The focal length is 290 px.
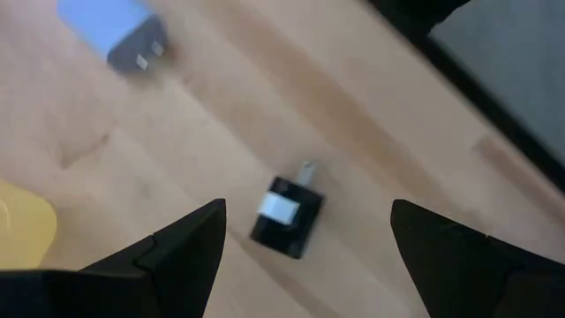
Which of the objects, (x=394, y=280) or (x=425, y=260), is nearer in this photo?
(x=425, y=260)

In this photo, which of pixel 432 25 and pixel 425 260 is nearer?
pixel 425 260

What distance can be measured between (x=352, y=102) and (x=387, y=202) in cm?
7.7

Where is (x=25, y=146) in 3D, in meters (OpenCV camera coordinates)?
(-0.168, -0.010, 0.183)

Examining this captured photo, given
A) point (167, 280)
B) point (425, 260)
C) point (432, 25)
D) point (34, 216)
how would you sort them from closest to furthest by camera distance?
point (167, 280) → point (425, 260) → point (34, 216) → point (432, 25)

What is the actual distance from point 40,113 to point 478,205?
1.022 feet

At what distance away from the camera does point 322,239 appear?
0.630 feet

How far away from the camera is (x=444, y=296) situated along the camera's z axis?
0.08 metres

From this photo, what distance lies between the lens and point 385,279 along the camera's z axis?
192mm

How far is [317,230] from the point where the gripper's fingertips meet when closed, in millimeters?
88

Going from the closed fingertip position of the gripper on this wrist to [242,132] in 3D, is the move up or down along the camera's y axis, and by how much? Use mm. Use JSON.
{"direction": "up", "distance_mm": 40}

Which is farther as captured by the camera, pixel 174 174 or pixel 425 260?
pixel 174 174

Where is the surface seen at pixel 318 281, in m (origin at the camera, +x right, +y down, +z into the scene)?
(0.022, 0.079, 0.187)

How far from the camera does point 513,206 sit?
0.689 ft

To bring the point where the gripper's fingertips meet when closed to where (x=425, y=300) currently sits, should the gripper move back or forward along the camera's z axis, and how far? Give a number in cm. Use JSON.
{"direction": "back", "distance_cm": 2.4}

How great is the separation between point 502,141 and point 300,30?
178 mm

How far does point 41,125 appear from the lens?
0.610ft

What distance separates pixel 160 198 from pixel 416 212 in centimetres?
15.6

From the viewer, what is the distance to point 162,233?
7.5 cm

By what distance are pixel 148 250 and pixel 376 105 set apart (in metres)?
0.19

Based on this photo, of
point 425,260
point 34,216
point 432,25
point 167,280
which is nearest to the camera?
point 167,280

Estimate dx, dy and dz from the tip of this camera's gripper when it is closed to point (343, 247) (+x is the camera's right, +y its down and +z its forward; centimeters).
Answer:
(3.0, 3.9, 8.3)

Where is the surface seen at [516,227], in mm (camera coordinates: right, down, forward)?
(169, 48, 207)

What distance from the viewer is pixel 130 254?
0.208ft

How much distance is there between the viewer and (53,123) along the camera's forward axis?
0.19 m

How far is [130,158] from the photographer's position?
18.9cm

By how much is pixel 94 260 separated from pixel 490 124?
29.6 cm
